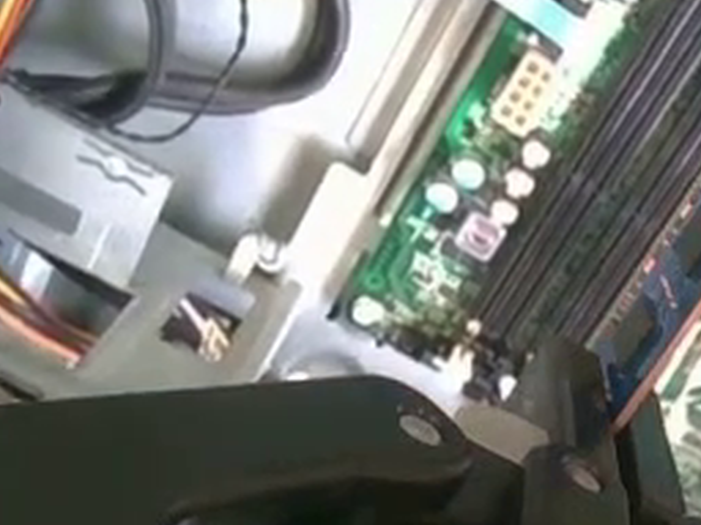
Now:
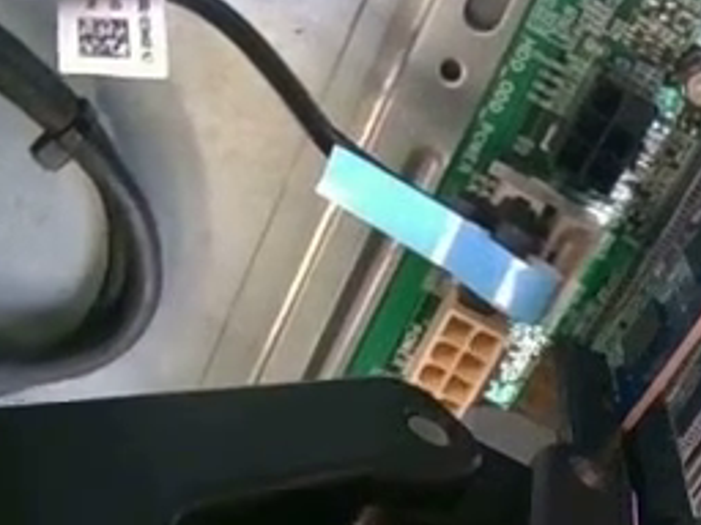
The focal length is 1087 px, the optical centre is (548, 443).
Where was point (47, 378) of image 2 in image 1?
[274, 101]
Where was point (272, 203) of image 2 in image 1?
out of view
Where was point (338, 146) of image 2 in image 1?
out of view
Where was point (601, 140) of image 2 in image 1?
out of view
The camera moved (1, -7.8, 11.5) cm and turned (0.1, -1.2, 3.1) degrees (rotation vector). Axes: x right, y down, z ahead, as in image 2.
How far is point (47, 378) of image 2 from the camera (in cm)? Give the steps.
Match in image 1: (274, 101)
Lens distortion: small
Corrected for the turn = (274, 101) rotated by (-0.1, 1.2, -3.1) degrees = (280, 119)
Disparity in y = 119 - 378 = -259 px
Pixels from centre = 119 - 443 = -324 px
Depth = (focal length * move down - pixels from centre * move ahead) / disparity = (1087 * (-7.8) - (-324) * 11.5) / (-259) = (-8478.6 - (-3726)) / (-259) = -4752.6 / (-259) = 18.3 cm
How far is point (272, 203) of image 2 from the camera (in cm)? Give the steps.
Match in image 1: out of view, so can't triangulate
Estimated depth ~ 17.6 cm
